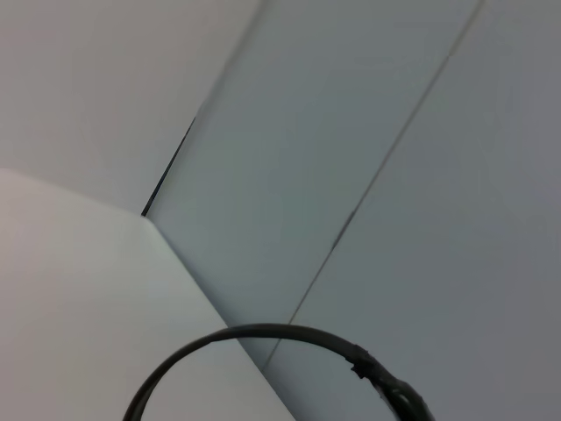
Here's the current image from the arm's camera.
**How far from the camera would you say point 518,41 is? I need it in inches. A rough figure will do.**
19 in

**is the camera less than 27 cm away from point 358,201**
no

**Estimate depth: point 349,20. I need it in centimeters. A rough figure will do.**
65 cm

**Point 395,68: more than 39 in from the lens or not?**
no

